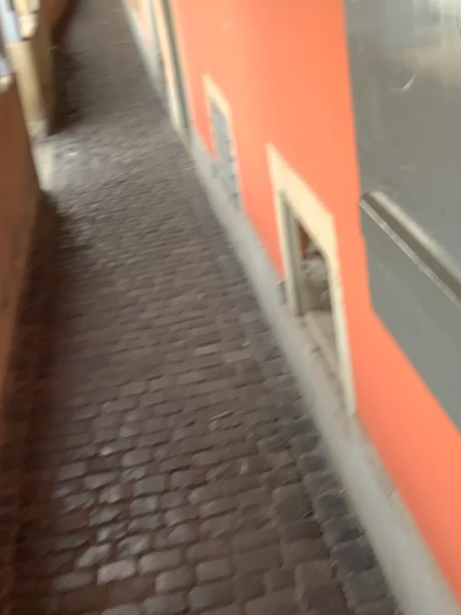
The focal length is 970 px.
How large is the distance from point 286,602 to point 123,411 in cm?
113

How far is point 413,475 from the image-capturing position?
1.93 metres

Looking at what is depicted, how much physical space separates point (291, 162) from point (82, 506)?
1.11 m

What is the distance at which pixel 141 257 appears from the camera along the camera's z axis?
4.55 metres

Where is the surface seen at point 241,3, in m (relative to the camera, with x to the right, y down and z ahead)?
(0.03, -0.94, 3.00)

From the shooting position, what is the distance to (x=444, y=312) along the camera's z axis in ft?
3.65

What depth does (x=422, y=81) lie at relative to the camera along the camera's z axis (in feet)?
3.64

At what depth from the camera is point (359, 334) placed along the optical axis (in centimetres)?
220

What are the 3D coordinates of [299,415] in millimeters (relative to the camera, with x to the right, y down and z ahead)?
(213, 330, 2965)

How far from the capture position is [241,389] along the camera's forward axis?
3206 millimetres

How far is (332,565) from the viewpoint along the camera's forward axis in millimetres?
2301

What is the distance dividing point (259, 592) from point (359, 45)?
132cm

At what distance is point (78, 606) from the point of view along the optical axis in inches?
91.2

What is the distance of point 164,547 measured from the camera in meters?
2.47

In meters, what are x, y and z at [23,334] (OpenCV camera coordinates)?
(-0.81, 0.11, 3.87)
